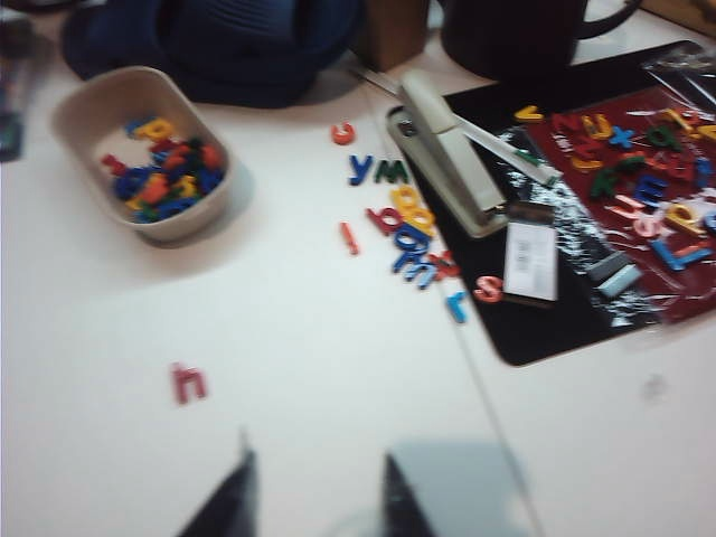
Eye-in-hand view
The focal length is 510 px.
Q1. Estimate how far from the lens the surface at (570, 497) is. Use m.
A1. 0.339 metres

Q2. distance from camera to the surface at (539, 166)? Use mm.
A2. 464 millimetres

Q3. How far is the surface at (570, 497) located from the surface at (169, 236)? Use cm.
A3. 35.9 centimetres

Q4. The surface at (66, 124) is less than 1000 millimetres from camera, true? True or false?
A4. True

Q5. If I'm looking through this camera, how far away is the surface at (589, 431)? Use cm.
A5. 36.0 centimetres

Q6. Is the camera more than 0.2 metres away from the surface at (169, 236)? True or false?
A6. True

